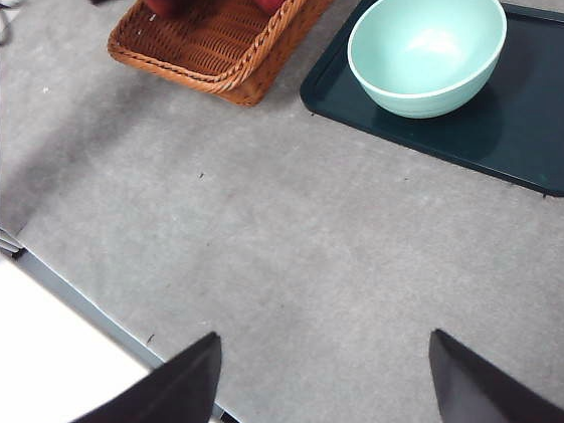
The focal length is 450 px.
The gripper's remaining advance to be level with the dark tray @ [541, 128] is 0.253 m.
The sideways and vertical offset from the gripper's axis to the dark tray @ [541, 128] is 0.166 m right and 0.023 m up.
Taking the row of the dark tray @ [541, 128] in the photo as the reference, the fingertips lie below it.
